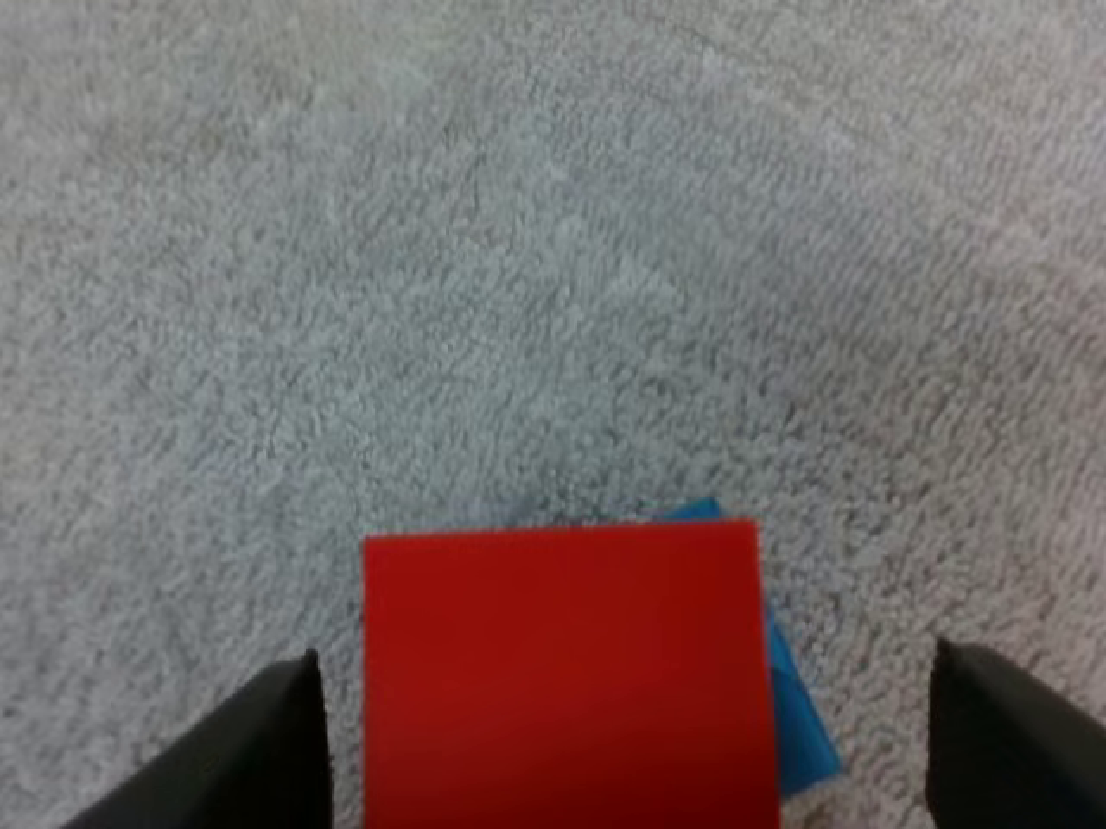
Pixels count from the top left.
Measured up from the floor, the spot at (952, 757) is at 0.077 meters.
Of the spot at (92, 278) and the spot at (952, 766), the spot at (92, 278) is lower.
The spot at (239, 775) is 0.093 meters above the floor.
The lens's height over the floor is 0.183 meters.
